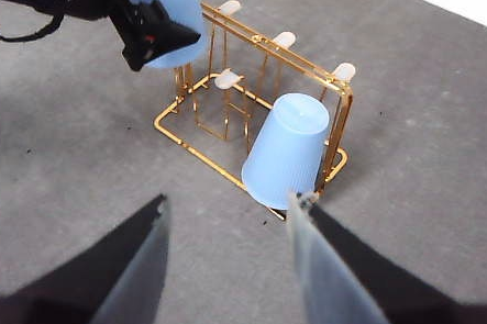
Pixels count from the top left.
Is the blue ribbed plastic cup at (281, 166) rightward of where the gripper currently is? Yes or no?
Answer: yes
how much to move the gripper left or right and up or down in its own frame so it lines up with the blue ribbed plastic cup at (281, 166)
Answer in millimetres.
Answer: right by 43 millimetres; down by 153 millimetres
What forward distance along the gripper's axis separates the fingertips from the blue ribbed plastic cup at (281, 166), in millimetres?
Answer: 315 millimetres
